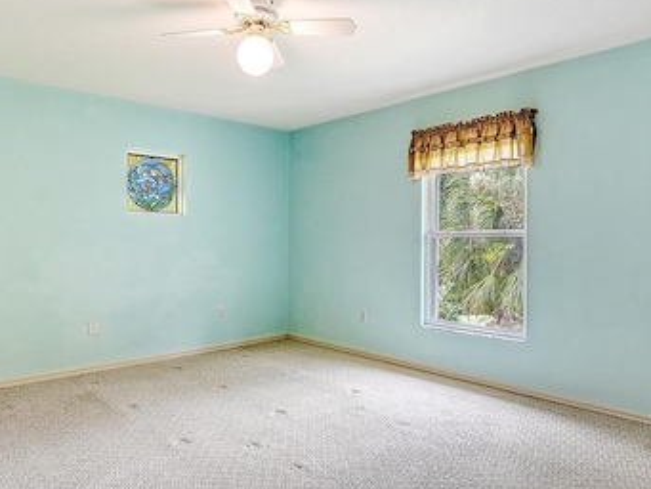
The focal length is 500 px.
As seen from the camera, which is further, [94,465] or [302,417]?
[302,417]

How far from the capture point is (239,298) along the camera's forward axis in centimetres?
524

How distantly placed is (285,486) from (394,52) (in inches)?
104

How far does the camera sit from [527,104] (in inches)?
147

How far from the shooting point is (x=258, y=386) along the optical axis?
151 inches

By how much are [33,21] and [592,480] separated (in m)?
3.78

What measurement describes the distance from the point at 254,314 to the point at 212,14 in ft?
11.0

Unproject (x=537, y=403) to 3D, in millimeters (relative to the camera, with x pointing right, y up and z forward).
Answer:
(1450, -1096, 3538)

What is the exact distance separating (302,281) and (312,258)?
11.8 inches

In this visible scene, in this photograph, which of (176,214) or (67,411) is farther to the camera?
(176,214)

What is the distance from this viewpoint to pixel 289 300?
569cm

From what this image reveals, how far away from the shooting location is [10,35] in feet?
9.65

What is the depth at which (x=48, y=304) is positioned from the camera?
3953mm

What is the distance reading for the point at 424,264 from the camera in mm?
4457

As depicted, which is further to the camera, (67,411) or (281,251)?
(281,251)

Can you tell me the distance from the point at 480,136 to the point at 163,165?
2849mm

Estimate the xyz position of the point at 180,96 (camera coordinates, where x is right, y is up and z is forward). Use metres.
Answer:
(-1.26, 1.28, 4.26)

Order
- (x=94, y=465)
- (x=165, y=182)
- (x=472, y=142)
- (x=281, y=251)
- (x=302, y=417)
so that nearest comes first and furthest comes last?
1. (x=94, y=465)
2. (x=302, y=417)
3. (x=472, y=142)
4. (x=165, y=182)
5. (x=281, y=251)

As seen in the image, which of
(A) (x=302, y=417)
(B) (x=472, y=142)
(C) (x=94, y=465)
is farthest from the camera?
(B) (x=472, y=142)

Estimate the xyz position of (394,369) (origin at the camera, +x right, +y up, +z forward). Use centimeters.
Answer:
(59, -109, 443)

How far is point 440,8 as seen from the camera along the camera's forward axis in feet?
8.78

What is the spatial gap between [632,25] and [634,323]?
1794 mm

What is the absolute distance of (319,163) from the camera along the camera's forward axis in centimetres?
532
